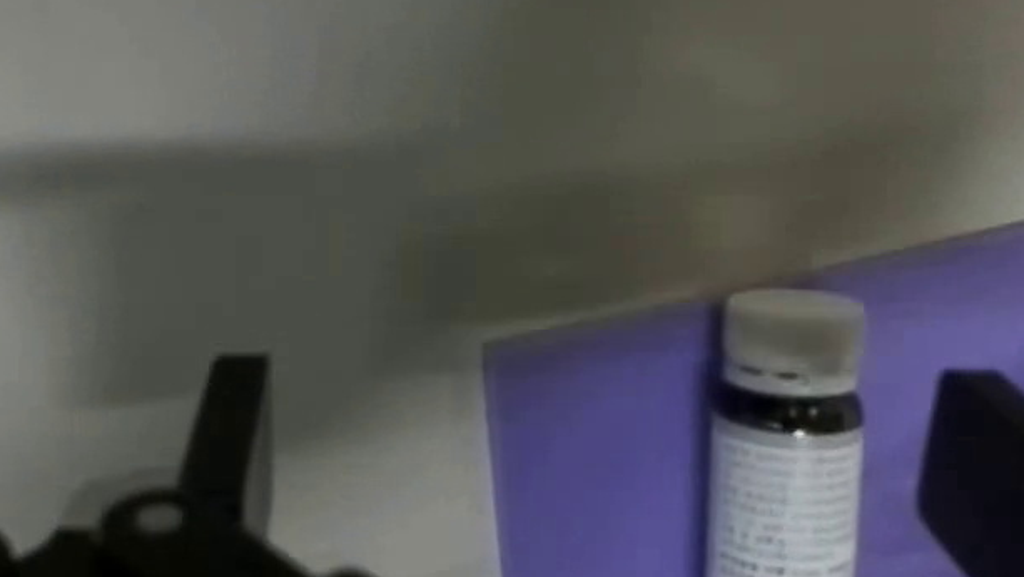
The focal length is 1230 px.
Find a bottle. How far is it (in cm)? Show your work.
Position in the image: (787, 532)
Edges: (709, 479), (861, 486)
Apparent size = √((861 − 709)² + (486 − 479)²) = 152 px
Real size ≈ 2.5 cm
Distance = focal length × real size ÷ apparent size = 1230 × 2.5 ÷ 152 = 20.2 cm
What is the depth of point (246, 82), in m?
0.178
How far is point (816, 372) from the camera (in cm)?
20.0
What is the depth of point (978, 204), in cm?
23.3
